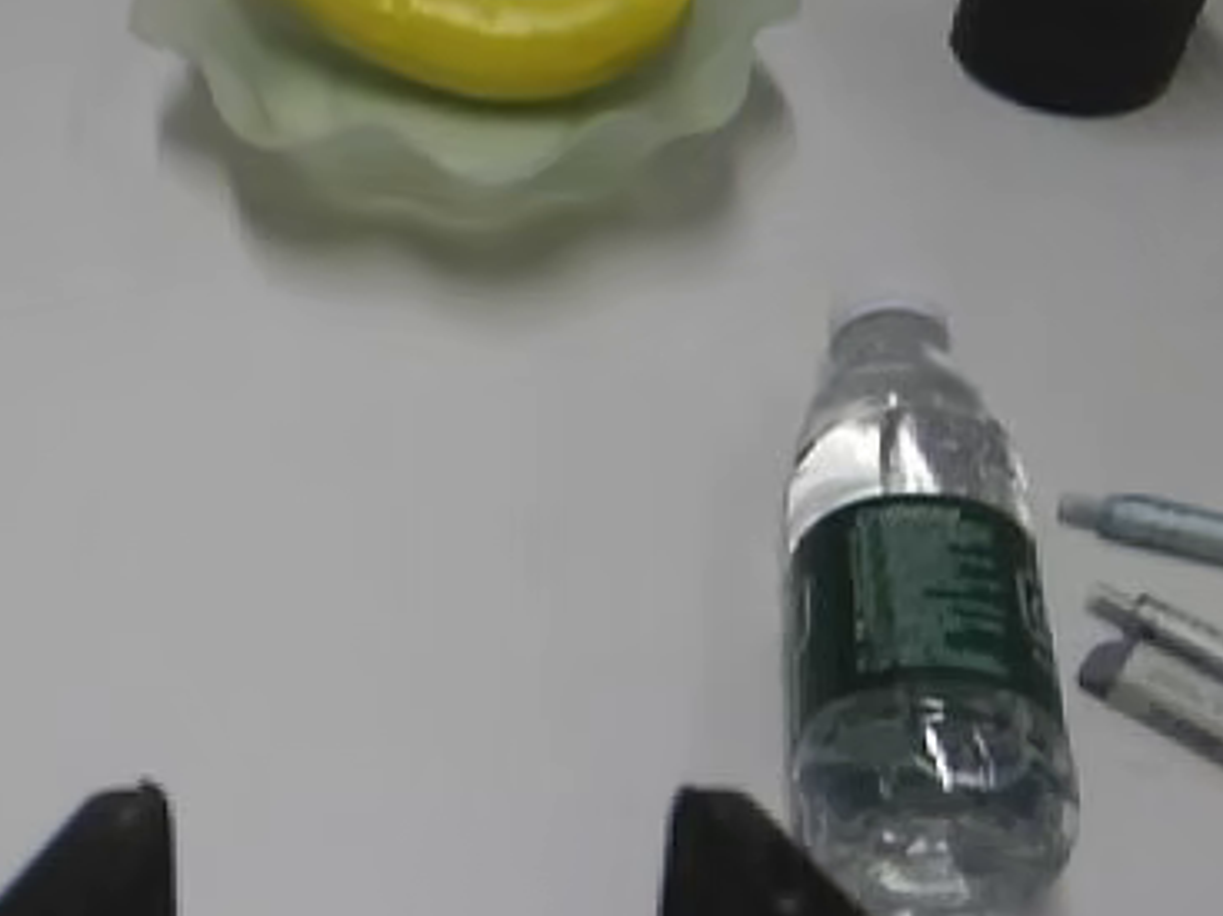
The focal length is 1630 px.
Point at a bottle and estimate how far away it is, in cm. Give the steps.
Location: (928, 627)
Endpoints: (784, 617), (1048, 617)
Span in the image = 1048 - 784 = 264 px
True span ≈ 5.6 cm
Depth = focal length · true span / span in the image = 1630 · 5.6 / 264 = 34.6 cm
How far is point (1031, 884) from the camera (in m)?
0.359
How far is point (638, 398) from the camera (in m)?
0.483
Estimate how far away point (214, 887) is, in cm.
38.0
